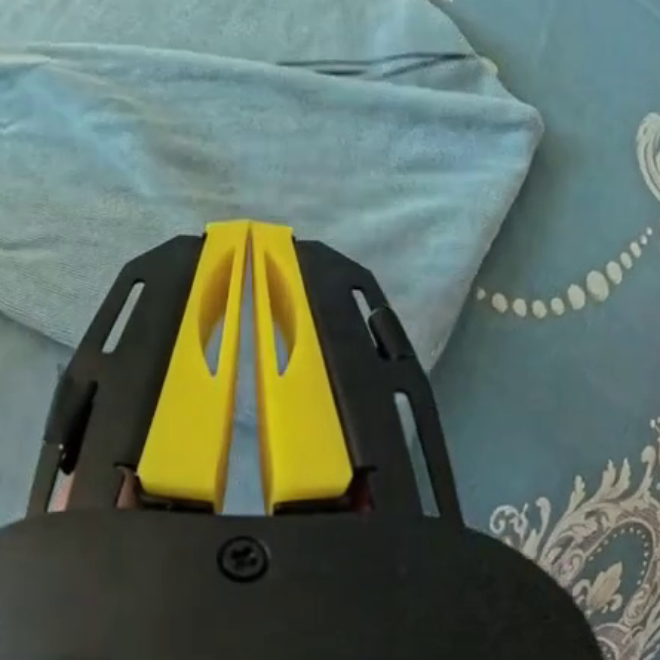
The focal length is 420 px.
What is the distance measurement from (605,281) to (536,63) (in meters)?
0.216

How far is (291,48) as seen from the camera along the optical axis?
0.295m

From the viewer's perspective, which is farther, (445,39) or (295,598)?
(445,39)

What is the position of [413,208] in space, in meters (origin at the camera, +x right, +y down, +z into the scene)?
(0.061, -0.085, 0.290)

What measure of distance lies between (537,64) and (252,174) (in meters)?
0.307

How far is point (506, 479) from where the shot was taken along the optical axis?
0.990ft

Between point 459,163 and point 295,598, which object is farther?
point 459,163

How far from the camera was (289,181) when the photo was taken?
0.283 meters

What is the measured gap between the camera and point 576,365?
0.317 m

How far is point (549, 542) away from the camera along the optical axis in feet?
0.996

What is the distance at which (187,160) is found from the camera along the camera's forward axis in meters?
0.269

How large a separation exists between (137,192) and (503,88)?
1.054 feet

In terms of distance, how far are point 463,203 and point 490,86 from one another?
0.125 meters

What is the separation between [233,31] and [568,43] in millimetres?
353

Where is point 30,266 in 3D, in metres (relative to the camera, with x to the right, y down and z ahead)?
(-0.219, -0.039, 0.252)

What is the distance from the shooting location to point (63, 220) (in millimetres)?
256

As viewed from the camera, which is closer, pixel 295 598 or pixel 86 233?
pixel 295 598

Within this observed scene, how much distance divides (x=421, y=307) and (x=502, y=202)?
0.104 meters

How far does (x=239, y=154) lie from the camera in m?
0.277

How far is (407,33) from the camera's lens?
0.297 meters

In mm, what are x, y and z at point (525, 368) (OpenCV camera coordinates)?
(150, 34, 310)
